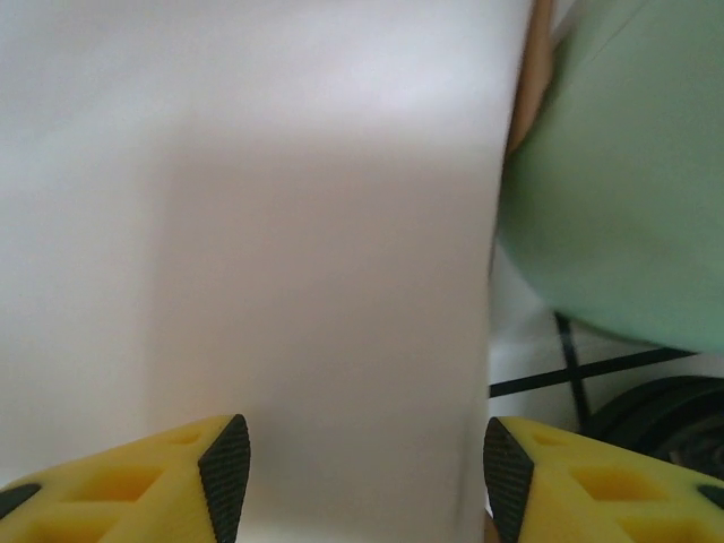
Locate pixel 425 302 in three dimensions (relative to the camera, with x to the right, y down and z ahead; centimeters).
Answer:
(1.4, 0.6, 9.5)

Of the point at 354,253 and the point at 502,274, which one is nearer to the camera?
the point at 354,253

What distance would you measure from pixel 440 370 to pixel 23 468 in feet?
0.304

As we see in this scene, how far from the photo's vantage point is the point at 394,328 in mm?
95

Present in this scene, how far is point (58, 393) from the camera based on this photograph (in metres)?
0.096

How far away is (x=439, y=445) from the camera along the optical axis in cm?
9.1

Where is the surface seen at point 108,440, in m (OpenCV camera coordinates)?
(-0.054, 0.036, 0.095)

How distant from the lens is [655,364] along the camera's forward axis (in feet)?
0.442

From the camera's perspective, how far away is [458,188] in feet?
0.318

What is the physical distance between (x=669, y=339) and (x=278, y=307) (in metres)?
0.083

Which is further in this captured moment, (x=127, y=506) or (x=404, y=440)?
(x=404, y=440)

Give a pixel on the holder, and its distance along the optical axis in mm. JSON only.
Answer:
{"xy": [623, 192], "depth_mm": 70}

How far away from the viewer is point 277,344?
3.73 inches

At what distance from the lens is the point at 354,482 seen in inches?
3.57

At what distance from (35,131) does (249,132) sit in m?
0.049

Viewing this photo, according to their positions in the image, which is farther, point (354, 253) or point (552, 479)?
point (354, 253)

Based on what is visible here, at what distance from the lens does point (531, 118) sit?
0.093 meters
